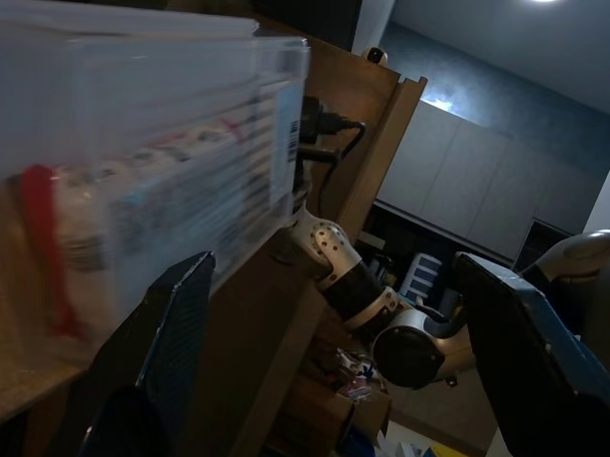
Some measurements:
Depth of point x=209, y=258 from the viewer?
approx. 10.1 cm
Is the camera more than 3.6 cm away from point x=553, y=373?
yes
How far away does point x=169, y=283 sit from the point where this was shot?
approx. 8.2 cm
